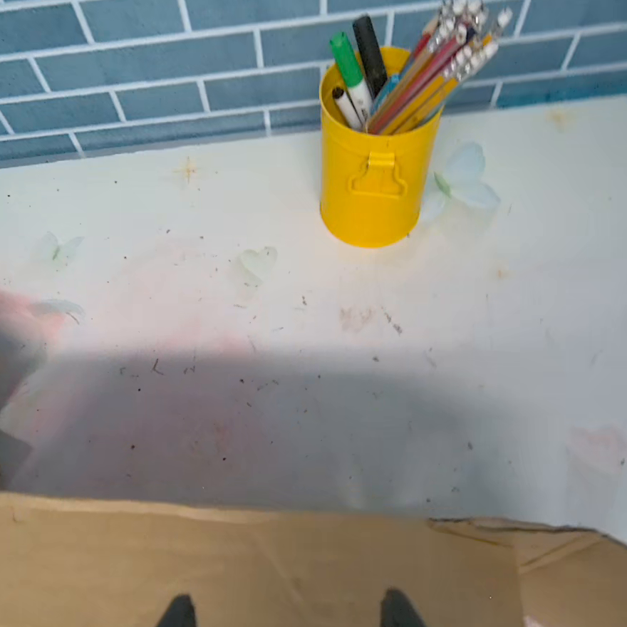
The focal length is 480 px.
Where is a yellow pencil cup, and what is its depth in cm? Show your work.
Pixel: (376, 168)
Endpoints: (323, 150), (427, 173)
Apparent size = sqrt((427 - 323)^2 + (173 - 150)^2) = 107 px
Actual size: about 8.4 cm
Distance = focal length * actual size / apparent size = 480 * 8.4 / 107 = 37.7 cm
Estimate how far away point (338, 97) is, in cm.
38.8
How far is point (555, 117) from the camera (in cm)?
49.5
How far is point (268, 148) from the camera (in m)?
0.505
